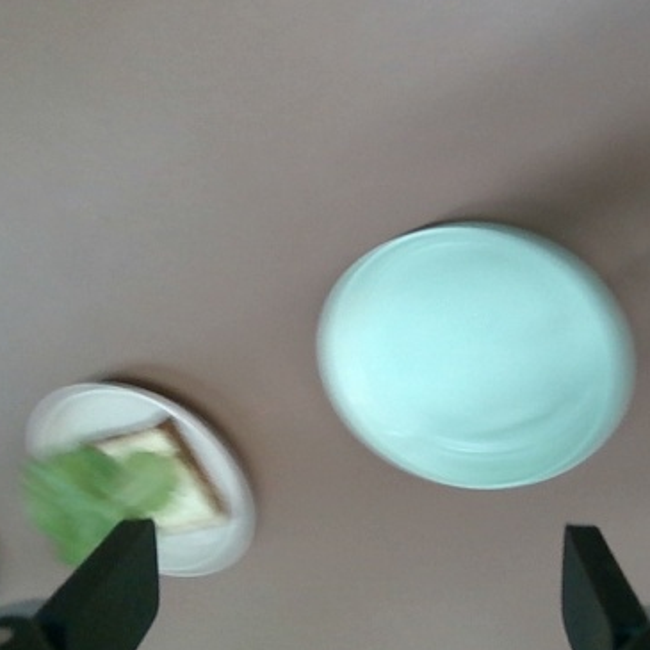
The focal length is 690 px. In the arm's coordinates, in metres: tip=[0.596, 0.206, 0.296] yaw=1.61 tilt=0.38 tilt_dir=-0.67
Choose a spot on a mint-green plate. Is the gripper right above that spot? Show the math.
Mint-green plate: pixel (476, 351)
Going straight down, the gripper lands at: (509, 200)
Error right in the image ≈ -0.017 m
Error up in the image ≈ -0.107 m
Image right, in the arm's axes = (cos(yaw), sin(yaw)) = (cos(1.61), sin(1.61)) = (-0.039, 0.999)
Image up, in the arm's axes = (-sin(yaw), cos(yaw)) = (-0.999, -0.039)
Move = error right · image right + error up · image up = -0.017 · (-0.039, 0.999) + (-0.107) · (-0.999, -0.039) = (0.108, -0.013) m
Target = tip + move = (0.596, 0.206) + (0.108, -0.013) = (0.704, 0.193) m
Length of the move = √(0.108² + (-0.013)²) = 0.109 m
Lined up (within 0.02 m)? 0.109 ≥ 0.02, so no
